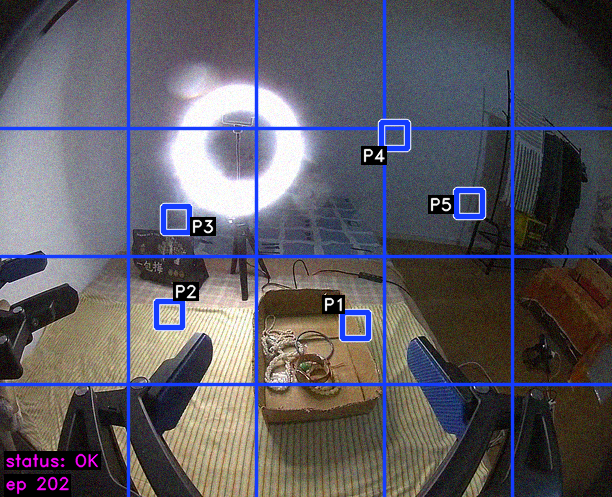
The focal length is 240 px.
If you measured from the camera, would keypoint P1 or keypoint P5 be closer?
Keypoint P1
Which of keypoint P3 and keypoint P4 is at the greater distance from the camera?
Keypoint P4
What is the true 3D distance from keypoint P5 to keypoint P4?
960 millimetres
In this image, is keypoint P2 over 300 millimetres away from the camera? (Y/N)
Y
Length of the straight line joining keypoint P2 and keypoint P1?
406 millimetres
